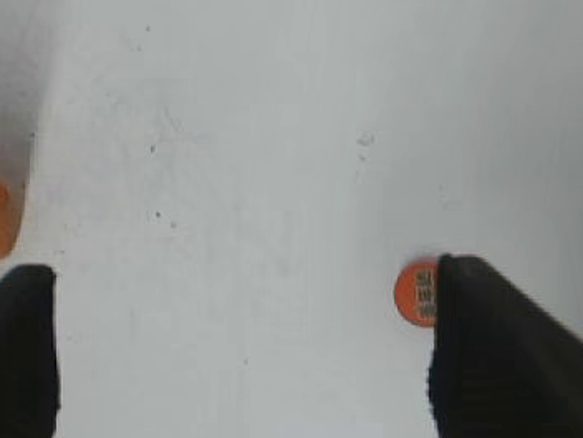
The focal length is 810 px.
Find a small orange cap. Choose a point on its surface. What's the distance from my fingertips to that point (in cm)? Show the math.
Where the fingertips would meet: at (246, 324), depth ≈ 12.1 cm
Small orange cap: at (418, 282), depth ≈ 36.5 cm
Ahead = object depth - fingertip depth = 36.5 - 12.1 = 24.4 cm
Right of the fingertips ≈ 7.5 cm
Down from the fingertips ≈ 3.2 cm
Straight-line distance = √(ahead² + right² + down²) = √(24.4² + 7.5² + 3.2²) = 25.7 cm
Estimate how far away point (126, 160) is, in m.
0.42
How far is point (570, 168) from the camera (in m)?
0.37
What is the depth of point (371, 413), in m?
0.37
